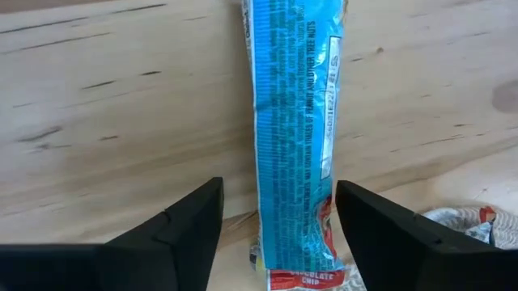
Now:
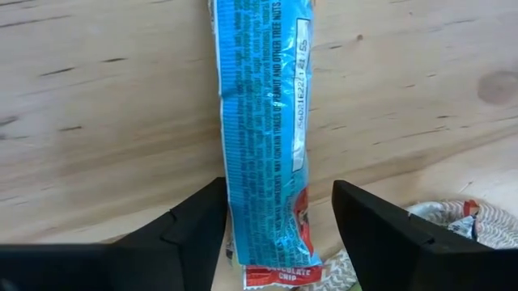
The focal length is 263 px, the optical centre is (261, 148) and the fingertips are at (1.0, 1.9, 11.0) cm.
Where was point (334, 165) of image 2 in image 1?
[354, 172]
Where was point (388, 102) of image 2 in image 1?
[406, 111]
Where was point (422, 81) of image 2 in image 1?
[438, 91]
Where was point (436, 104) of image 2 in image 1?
[452, 113]
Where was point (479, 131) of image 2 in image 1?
[493, 139]
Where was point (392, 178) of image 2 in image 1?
[410, 184]
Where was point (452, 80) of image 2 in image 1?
[468, 90]
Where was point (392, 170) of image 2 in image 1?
[410, 177]
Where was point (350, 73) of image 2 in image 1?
[369, 85]
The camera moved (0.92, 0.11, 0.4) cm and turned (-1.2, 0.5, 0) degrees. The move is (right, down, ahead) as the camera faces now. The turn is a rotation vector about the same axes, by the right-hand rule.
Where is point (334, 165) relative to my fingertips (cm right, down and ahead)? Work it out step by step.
Same point in image 1: (354, 172)
Lens distortion: small
Without the rotation = (354, 172) rotated by (1.2, -0.5, 0) degrees = (351, 166)
Shift in x = 351 - 334 = 17 px
Pixels from centre = 351 - 261 = 90 px
Depth = (focal length * move right - pixels from centre * move ahead) / shift = (263 * 0.92 - 90 * 0.4) / 17 = (241.96 - 36) / 17 = 205.96 / 17 = 12.1 cm
Right of the camera = (x - centre x) * depth / focal length = (334 - 261) * 12.1 / 263 = 3.4 cm
Down from the camera = (y - centre y) * depth / focal length = (165 - 148) * 12.1 / 263 = 0.8 cm
From the fingertips = (right, down, depth) - fingertips = (3.4, 0.8, 12.1) - (1.0, 1.9, 11.0) = (2.4, -1.1, 1.1) cm
If I closed now, would that point be between the fingertips? maybe
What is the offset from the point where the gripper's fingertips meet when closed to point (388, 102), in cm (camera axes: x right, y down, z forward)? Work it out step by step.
Same point in image 1: (406, 111)
Lens distortion: small
Without the rotation = (406, 111) rotated by (1.2, -0.5, 0) degrees = (403, 106)
Shift in x = 403 - 388 = 15 px
Pixels from centre = 403 - 261 = 142 px
Depth = (focal length * move right - pixels from centre * move ahead) / shift = (263 * 0.92 - 142 * 0.4) / 15 = (241.96 - 56.8) / 15 = 185.16 / 15 = 12.3 cm
Right of the camera = (x - centre x) * depth / focal length = (388 - 261) * 12.3 / 263 = 5.9 cm
Down from the camera = (y - centre y) * depth / focal length = (102 - 148) * 12.3 / 263 = -2.2 cm
From the fingertips = (right, down, depth) - fingertips = (5.9, -2.2, 12.3) - (1.0, 1.9, 11.0) = (4.9, -4.1, 1.3) cm
If I closed now, would that point be between the fingertips? no
